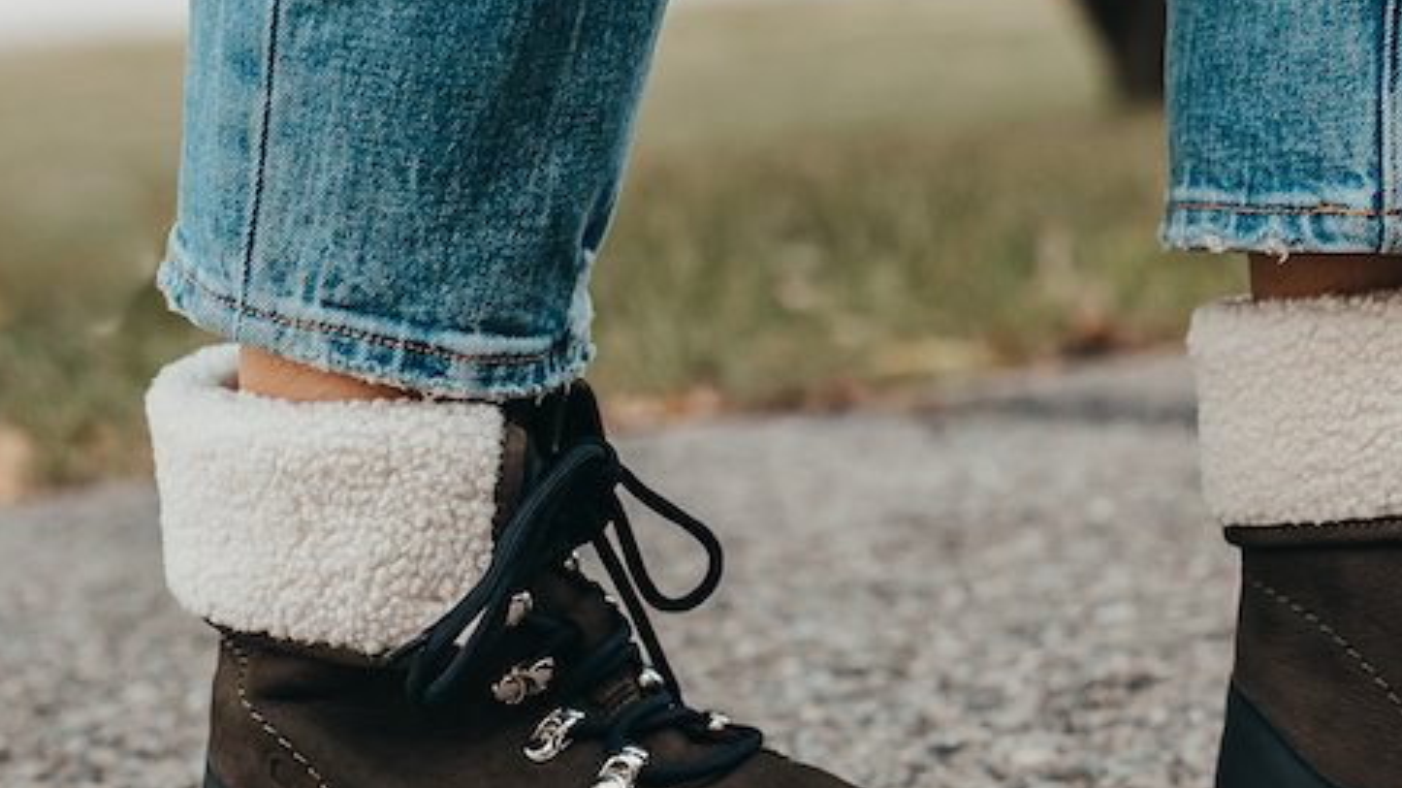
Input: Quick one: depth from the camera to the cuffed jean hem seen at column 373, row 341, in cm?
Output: approx. 103.6 centimeters
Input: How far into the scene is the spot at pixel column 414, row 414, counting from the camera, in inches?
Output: approx. 41.1 inches
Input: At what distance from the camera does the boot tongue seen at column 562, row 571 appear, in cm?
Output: approx. 107.9 centimeters
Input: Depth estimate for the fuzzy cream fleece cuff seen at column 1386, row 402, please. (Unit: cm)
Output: approx. 109.6 centimeters
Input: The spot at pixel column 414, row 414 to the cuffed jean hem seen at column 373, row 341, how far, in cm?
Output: approx. 2.2 centimeters
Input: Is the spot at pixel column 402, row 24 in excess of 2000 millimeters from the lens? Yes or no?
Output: no
